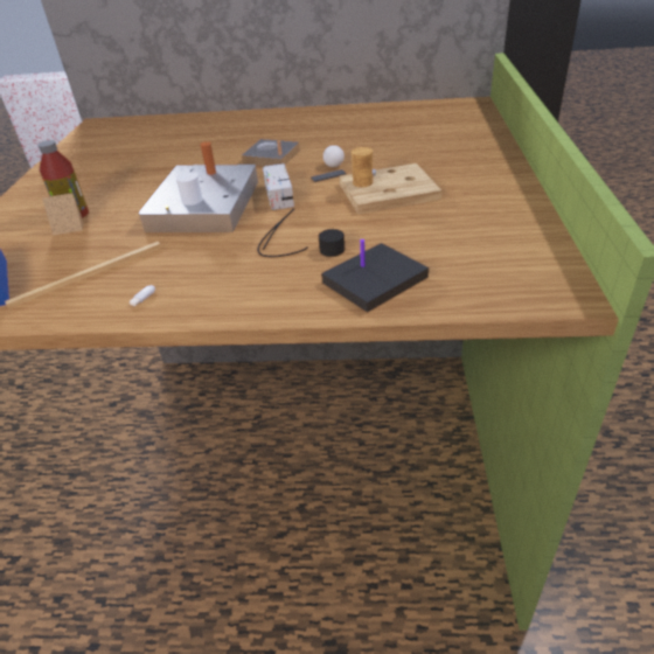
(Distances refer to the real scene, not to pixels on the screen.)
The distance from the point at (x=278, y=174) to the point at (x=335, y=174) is 13.0 centimeters.
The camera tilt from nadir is 51°.
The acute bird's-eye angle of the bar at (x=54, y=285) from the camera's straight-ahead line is 55°.
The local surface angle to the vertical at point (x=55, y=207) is 24°.
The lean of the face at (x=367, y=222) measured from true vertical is 90°.
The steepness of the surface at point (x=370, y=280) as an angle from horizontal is 0°.
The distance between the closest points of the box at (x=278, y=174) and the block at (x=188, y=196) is 1.9 centimeters.
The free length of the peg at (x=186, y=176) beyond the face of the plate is 4.5 centimeters.
